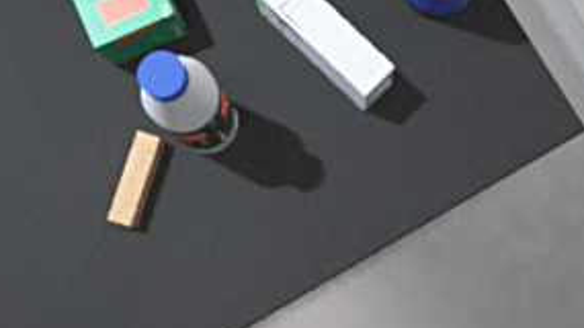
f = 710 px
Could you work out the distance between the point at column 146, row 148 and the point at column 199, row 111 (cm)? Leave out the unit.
10.9
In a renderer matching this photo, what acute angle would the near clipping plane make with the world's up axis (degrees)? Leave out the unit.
80
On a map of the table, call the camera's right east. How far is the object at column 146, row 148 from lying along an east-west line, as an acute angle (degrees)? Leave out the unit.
72
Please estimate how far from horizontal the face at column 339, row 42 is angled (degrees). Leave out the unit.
0
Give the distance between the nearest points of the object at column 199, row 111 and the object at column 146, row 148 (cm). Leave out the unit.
1.2
